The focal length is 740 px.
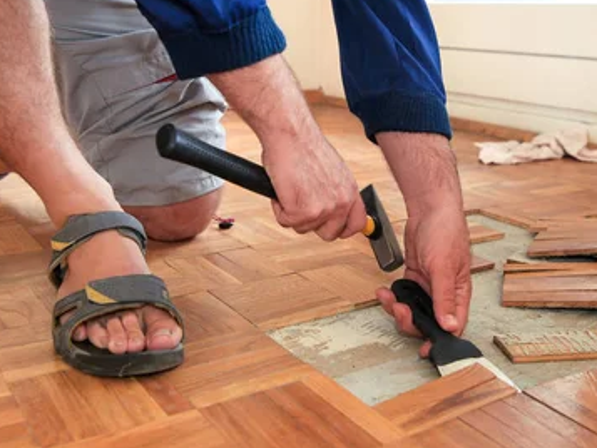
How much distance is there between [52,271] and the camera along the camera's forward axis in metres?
0.78

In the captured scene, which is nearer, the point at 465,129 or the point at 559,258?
the point at 559,258

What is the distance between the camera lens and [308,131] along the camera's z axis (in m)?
0.64

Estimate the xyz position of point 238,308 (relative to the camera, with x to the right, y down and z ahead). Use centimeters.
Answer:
(-7, 10, 85)

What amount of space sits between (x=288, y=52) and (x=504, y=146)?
1168 millimetres

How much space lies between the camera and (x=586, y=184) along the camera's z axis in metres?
1.50

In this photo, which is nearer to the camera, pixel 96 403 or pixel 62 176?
pixel 96 403

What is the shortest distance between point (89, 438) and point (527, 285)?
55 centimetres

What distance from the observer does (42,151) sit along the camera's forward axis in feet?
2.49

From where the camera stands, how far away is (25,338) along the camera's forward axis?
0.77 m

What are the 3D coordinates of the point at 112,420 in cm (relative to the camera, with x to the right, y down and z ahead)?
(-15, 16, 61)

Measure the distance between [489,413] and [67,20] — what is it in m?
0.82

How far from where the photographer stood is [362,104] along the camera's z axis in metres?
0.87

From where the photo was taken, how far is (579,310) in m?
0.85

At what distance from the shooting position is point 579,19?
1739 mm

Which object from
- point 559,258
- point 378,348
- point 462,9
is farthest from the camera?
point 462,9

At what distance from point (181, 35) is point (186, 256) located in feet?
1.66

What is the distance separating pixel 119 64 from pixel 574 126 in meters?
1.19

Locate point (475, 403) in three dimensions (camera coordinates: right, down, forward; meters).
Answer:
(0.15, 0.15, 0.63)

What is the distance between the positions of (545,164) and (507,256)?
71cm

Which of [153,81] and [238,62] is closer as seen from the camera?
[238,62]

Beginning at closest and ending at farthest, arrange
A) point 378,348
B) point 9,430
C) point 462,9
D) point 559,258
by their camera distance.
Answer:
1. point 9,430
2. point 378,348
3. point 559,258
4. point 462,9

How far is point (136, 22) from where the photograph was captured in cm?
112
